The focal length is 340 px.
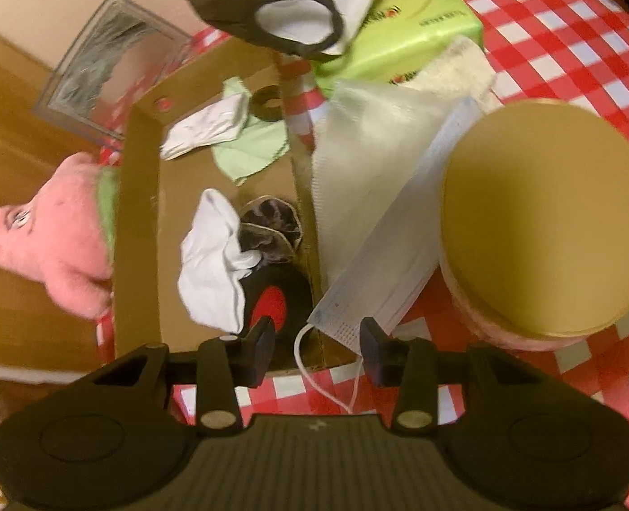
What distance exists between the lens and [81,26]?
0.351 meters

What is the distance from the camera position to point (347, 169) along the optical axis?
0.207 m

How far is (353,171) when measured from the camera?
0.205m

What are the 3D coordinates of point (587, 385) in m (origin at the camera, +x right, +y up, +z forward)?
(0.190, -0.094, 0.162)

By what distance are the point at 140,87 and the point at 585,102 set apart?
0.537m

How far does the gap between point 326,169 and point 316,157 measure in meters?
0.013

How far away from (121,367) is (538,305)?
0.406 ft

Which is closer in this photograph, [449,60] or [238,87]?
[449,60]

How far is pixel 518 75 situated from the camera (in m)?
0.224

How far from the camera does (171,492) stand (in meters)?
0.038

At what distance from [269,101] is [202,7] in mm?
173

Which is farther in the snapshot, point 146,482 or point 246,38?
point 246,38

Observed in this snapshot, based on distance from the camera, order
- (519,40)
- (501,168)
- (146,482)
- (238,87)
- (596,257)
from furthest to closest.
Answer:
(238,87), (519,40), (501,168), (596,257), (146,482)

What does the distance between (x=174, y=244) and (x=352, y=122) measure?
231 mm

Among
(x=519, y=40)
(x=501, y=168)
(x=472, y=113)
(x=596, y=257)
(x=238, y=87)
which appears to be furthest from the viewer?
(x=238, y=87)

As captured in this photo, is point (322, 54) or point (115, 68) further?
point (115, 68)

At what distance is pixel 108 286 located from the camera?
0.301 meters

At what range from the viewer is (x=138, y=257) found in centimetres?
32.0

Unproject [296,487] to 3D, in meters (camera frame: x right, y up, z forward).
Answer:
(-0.003, -0.035, 0.042)

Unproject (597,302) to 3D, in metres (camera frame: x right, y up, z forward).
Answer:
(0.090, -0.016, 0.078)

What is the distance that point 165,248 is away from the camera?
13.56 inches

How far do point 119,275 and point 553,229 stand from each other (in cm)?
33.9

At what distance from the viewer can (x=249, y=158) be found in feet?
1.017
